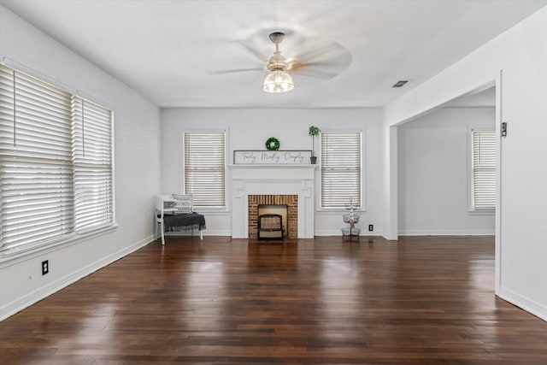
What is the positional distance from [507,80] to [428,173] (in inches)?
148

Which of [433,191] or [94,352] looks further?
[433,191]

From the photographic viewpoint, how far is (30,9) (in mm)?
2795

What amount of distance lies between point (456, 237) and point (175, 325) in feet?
19.6

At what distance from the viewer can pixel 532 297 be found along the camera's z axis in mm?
2863

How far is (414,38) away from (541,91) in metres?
1.26

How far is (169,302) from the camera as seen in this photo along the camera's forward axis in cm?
313

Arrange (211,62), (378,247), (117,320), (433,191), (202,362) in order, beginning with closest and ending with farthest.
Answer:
(202,362)
(117,320)
(211,62)
(378,247)
(433,191)

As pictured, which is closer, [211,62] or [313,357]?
[313,357]

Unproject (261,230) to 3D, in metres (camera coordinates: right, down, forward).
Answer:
(-0.25, 0.96, 6.49)

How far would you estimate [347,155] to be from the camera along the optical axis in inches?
272

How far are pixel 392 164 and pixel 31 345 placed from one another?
237 inches

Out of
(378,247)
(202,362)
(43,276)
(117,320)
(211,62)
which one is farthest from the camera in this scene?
(378,247)

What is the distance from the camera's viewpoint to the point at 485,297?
324cm

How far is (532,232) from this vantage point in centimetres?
289

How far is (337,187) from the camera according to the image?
22.7ft

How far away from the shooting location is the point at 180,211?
6391mm

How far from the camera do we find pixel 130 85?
16.8 ft

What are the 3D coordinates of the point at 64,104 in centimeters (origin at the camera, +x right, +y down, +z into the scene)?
(-235, -87, 364)

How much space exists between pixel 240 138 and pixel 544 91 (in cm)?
506

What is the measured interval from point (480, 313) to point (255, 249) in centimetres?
344

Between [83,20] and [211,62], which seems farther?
[211,62]

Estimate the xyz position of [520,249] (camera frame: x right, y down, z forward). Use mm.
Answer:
(2300, 622, 3020)
